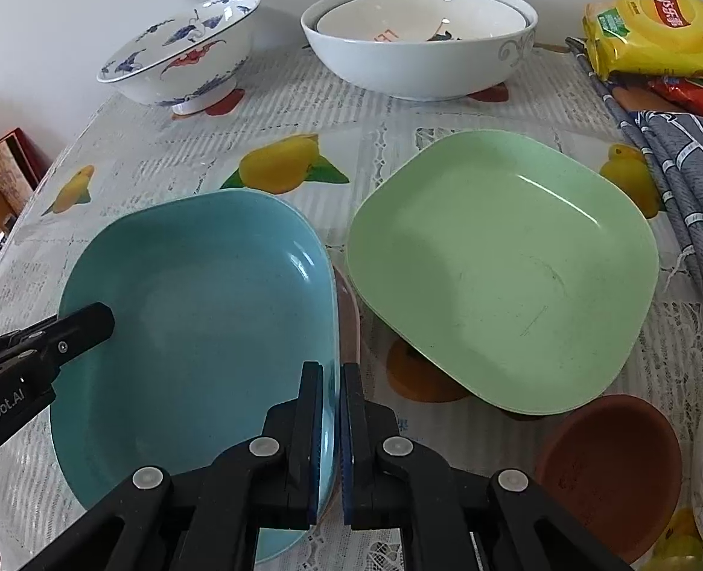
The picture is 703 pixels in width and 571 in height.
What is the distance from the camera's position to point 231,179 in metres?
0.237

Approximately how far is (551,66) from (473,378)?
0.323 meters

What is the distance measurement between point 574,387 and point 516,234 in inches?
3.55

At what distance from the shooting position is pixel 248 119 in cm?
29.1

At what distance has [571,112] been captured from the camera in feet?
0.789

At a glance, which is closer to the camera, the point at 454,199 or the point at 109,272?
the point at 109,272

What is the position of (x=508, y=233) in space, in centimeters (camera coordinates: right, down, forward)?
(8.7, -2.8, 19.1)

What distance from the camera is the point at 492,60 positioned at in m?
0.200

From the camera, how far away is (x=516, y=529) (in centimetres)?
5.3

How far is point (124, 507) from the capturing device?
0.167 ft

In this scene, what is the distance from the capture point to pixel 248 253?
0.157m

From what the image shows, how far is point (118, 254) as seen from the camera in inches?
6.25

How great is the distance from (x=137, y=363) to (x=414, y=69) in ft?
0.785

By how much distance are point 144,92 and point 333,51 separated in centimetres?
17.4

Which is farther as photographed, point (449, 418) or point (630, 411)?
point (449, 418)

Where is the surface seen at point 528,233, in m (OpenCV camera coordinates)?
(0.099, -0.029, 0.190)

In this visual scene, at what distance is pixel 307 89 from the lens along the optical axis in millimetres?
303

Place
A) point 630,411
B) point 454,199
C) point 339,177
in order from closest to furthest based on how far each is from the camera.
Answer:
1. point 630,411
2. point 454,199
3. point 339,177

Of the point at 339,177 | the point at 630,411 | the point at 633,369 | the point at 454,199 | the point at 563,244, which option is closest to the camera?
the point at 630,411

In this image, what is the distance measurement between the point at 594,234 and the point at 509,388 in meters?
0.110

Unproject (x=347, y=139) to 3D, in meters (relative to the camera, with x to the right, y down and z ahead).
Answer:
(-0.002, -0.101, 0.244)

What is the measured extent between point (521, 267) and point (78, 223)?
348mm

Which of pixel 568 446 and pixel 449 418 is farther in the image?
pixel 449 418
